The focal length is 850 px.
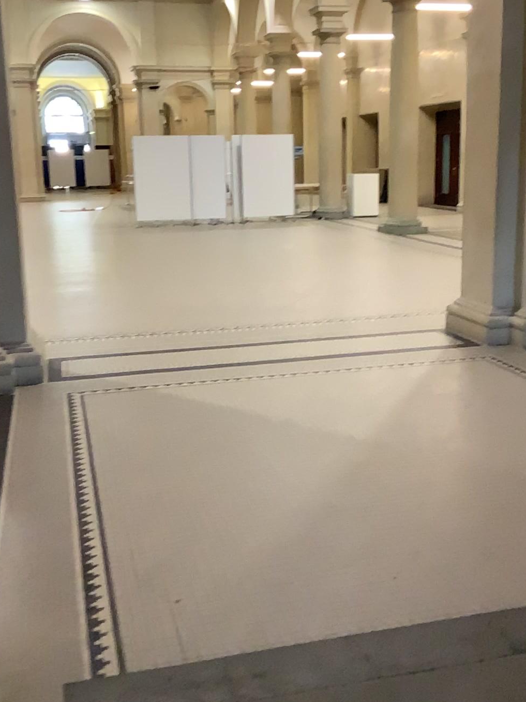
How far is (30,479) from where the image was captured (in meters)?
4.07

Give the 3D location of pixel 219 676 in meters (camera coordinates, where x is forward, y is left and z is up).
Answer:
(2.54, 0.12, -0.95)

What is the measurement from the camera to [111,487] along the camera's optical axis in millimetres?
3934

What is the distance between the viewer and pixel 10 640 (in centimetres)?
275

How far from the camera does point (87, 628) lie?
281cm

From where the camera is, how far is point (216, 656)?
264cm

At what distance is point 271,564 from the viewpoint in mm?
3182

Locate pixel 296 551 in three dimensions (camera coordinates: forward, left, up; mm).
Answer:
(3273, -127, -760)

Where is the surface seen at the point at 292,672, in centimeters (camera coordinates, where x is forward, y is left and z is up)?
(255, -9, -94)

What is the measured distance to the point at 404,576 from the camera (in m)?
3.07

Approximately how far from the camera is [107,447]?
451 centimetres

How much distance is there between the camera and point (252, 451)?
4.38 metres
